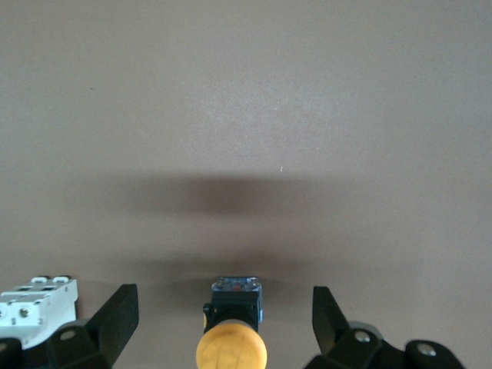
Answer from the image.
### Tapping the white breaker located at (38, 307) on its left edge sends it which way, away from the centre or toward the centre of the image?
toward the centre

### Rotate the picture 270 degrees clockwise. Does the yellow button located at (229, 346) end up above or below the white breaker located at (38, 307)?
above

